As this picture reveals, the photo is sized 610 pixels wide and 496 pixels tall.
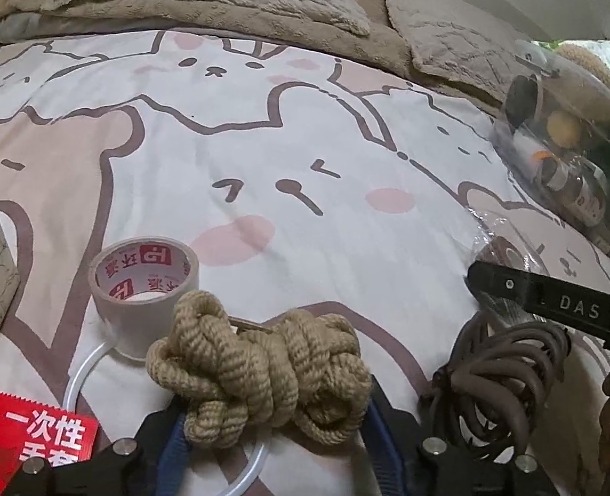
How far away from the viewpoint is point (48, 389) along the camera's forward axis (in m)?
0.090

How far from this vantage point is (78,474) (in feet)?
0.174

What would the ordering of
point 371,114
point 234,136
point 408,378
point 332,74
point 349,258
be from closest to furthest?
point 408,378
point 349,258
point 234,136
point 371,114
point 332,74

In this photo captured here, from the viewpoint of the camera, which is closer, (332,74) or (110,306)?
(110,306)

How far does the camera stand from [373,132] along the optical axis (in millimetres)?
313

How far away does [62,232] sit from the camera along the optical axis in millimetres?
145

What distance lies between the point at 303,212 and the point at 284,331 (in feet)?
0.359

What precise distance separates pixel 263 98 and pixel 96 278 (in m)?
0.262

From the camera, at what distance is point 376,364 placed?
0.139 m

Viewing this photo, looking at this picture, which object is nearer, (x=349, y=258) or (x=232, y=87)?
(x=349, y=258)

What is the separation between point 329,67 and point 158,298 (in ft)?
1.436

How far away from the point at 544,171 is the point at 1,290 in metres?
0.567

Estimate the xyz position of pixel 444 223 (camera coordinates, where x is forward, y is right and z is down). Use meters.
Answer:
(0.240, 0.109, -0.022)

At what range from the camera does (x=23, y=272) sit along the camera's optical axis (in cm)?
12.3

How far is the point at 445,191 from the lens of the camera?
279mm

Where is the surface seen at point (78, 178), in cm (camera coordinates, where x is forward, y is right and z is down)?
(17.6, -14.7, -5.2)

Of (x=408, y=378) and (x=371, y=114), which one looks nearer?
(x=408, y=378)

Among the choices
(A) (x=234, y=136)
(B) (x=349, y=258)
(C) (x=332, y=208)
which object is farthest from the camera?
(A) (x=234, y=136)

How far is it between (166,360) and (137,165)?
16.2 centimetres

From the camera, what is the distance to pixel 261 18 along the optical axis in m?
0.511

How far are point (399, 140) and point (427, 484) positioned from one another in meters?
0.318

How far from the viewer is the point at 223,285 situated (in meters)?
0.149

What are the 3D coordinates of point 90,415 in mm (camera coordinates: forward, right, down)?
(90, -79, 59)
